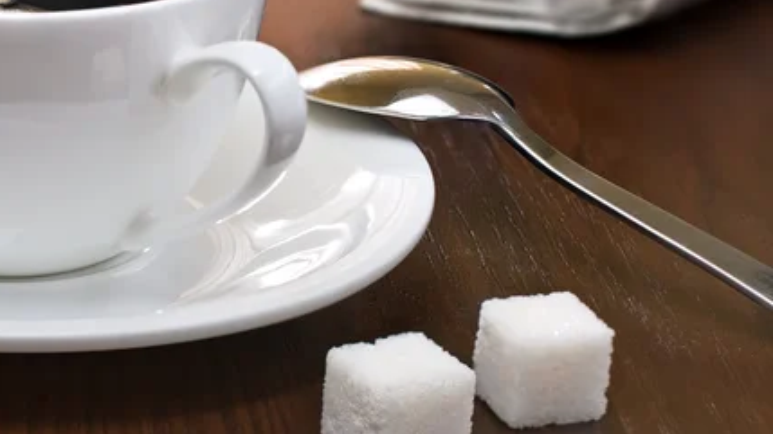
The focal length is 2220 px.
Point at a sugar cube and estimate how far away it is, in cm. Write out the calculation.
Location: (397, 406)
Edges: (323, 386), (471, 425)
Size in pixels = sqrt((471 - 323)^2 + (425 - 386)^2) = 153 px
Actual size ≈ 2.2 cm
Depth = focal length * actual size / size in pixels = 2220 * 2.2 / 153 = 31.9 cm
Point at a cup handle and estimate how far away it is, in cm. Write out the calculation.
Location: (276, 130)
Edges: (164, 242), (274, 49)
Size in pixels = sqrt((274 - 164)^2 + (242 - 49)^2) = 222 px
Actual size ≈ 3.4 cm
Depth = focal length * actual size / size in pixels = 2220 * 3.4 / 222 = 34.0 cm
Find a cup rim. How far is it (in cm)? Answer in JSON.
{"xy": [2, 18], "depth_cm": 33.1}
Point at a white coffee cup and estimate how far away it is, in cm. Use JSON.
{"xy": [22, 78], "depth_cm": 33.6}
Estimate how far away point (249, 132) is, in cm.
41.8
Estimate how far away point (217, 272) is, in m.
0.369
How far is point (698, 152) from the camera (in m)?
0.443
